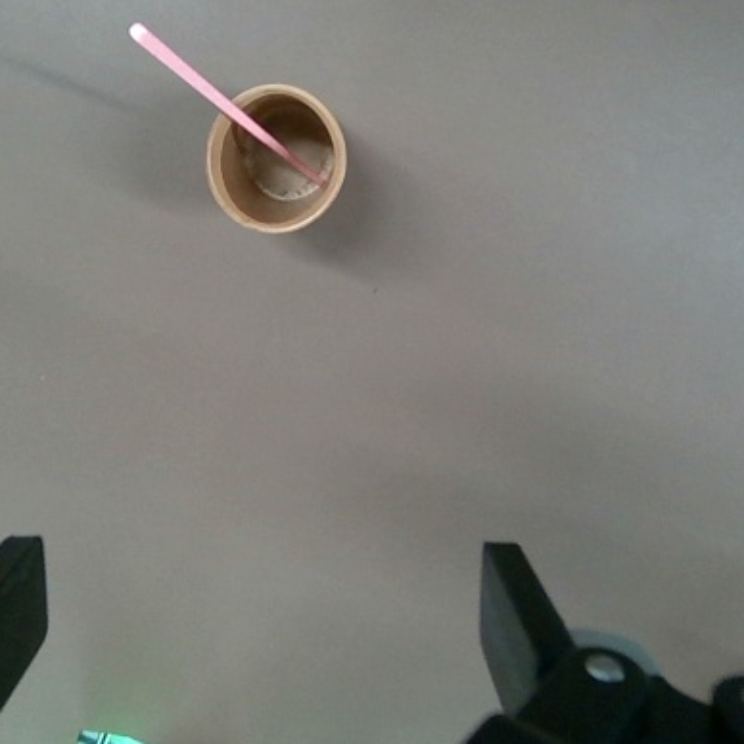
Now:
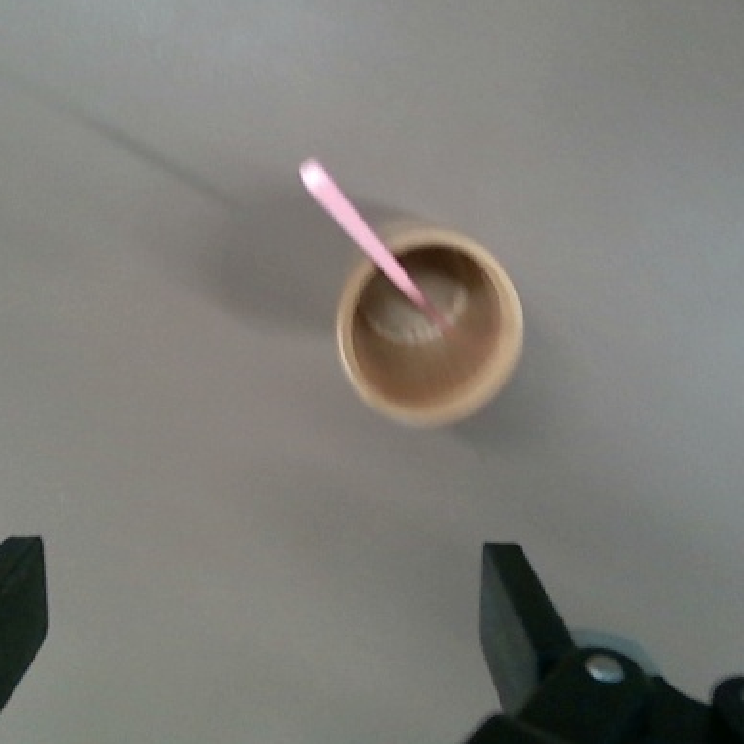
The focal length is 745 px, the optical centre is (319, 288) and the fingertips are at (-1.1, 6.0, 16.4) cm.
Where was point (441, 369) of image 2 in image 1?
[313, 208]
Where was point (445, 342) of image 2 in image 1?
[322, 192]
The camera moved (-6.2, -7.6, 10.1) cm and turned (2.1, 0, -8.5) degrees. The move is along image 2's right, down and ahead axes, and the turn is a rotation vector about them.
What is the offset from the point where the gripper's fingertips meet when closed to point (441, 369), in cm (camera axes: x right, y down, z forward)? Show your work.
Same point in image 1: (313, 208)
Lens distortion: small
Without the rotation = (313, 208) rotated by (-2.1, 0, 8.5) degrees = (323, 235)
Parallax in y = 235 - 369 = -134 px
Pixels from centre = 235 - 288 = -53 px
Depth = (focal length * move down - pixels from centre * move ahead) / parallax = (745 * (-7.6) - (-53) * 10.1) / (-134) = (-5662 - (-535.3)) / (-134) = -5126.7 / (-134) = 38.3 cm
Right of the camera = (x - centre x) * depth / focal length = (441 - 319) * 38.3 / 745 = 6.3 cm
Down from the camera = (y - centre y) * depth / focal length = (369 - 288) * 38.3 / 745 = 4.2 cm
Offset = (right, down, depth) - fingertips = (6.3, 4.2, 38.3) - (-1.1, 6.0, 16.4) = (7.4, -1.8, 21.9) cm
Between the fingers? no
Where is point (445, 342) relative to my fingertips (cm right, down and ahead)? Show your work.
Same point in image 1: (322, 192)
Lens distortion: small
Without the rotation = (322, 192) rotated by (-2.1, 0, 8.5) degrees = (334, 221)
Parallax in y = 221 - 342 = -121 px
Pixels from centre = 221 - 288 = -67 px
Depth = (focal length * move down - pixels from centre * move ahead) / parallax = (745 * (-7.6) - (-67) * 10.1) / (-121) = (-5662 - (-676.7)) / (-121) = -4985.3 / (-121) = 41.2 cm
Right of the camera = (x - centre x) * depth / focal length = (445 - 319) * 41.2 / 745 = 7.0 cm
Down from the camera = (y - centre y) * depth / focal length = (342 - 288) * 41.2 / 745 = 3.0 cm
Offset = (right, down, depth) - fingertips = (7.0, 3.0, 41.2) - (-1.1, 6.0, 16.4) = (8.1, -3.0, 24.8) cm
Between the fingers? no
